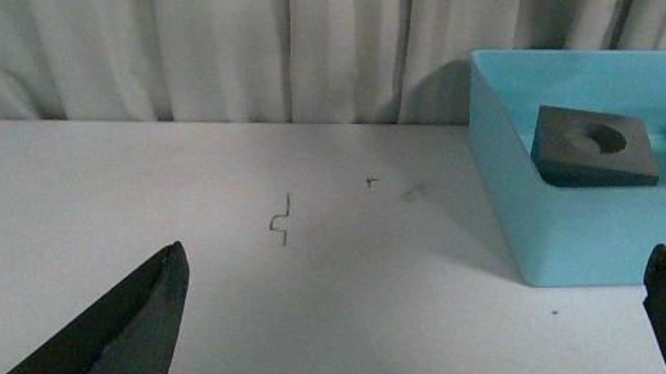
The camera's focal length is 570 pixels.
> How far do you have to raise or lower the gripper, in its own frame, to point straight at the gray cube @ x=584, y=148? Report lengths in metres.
0.168 metres down.
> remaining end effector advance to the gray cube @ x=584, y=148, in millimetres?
Approx. 307 millimetres.
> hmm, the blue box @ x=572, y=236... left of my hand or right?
Right.
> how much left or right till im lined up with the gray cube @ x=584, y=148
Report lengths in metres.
0.177 metres right.
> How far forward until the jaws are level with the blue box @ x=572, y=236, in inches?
Approx. 9.1 inches.
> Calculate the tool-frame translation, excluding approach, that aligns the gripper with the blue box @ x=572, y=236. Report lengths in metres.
0.147 metres right, then 0.194 metres down.
